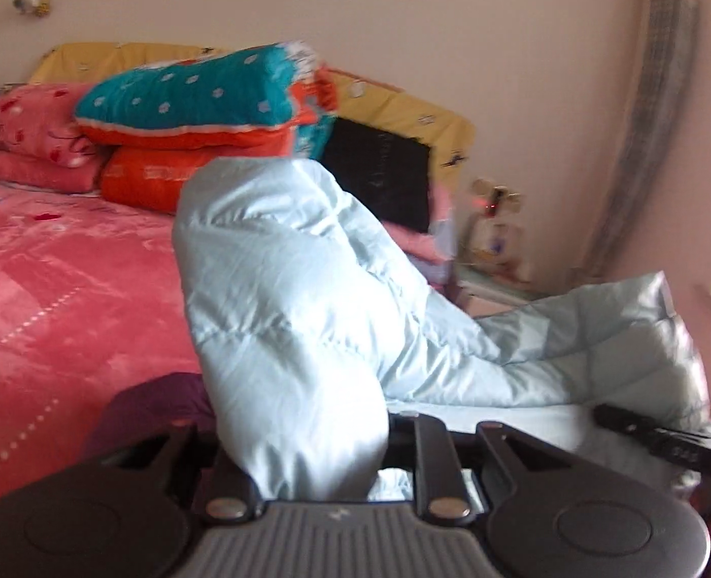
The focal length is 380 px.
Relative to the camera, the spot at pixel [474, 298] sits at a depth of 112 centimetres.
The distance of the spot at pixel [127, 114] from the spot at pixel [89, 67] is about 78 centimetres.
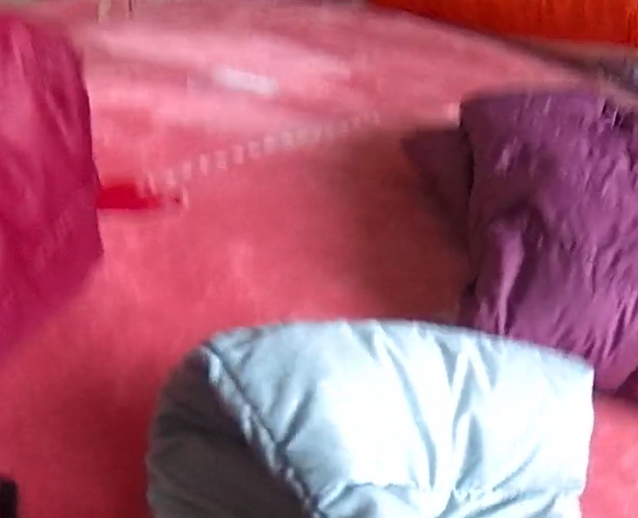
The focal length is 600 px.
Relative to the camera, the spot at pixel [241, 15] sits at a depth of 91 centimetres.
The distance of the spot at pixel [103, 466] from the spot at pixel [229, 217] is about 17 centimetres.
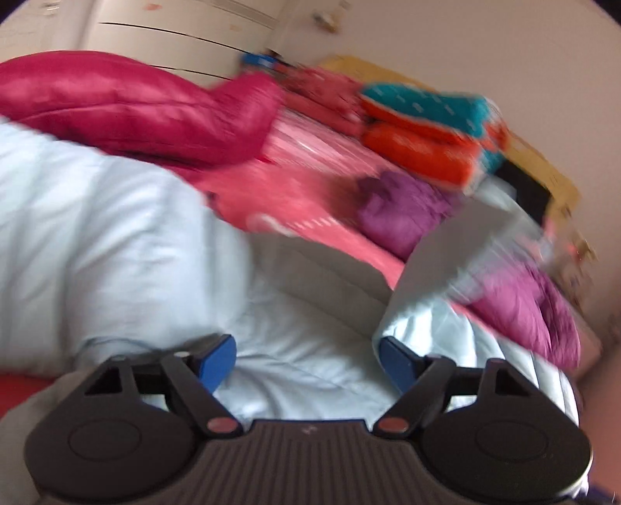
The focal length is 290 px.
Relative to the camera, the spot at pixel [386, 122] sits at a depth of 119 centimetres.
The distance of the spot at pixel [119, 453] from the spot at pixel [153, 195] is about 14 centimetres.
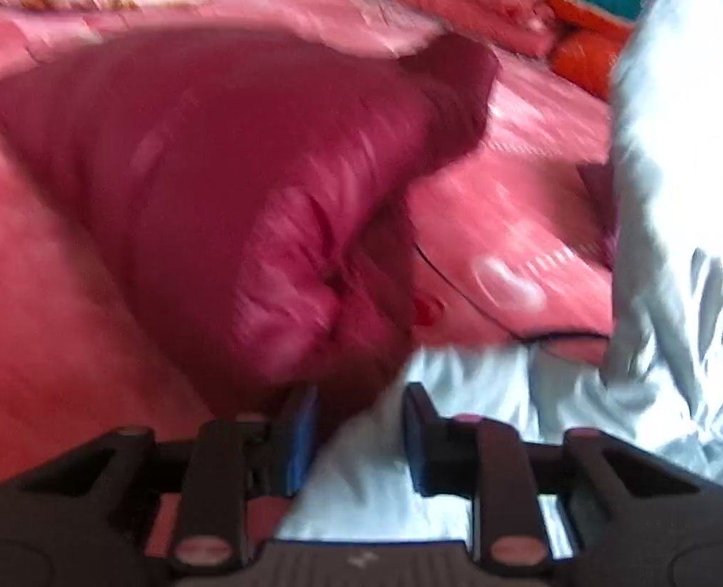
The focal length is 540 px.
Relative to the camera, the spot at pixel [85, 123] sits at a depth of 22 centimetres.
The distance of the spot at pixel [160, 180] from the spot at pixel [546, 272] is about 32 centimetres.
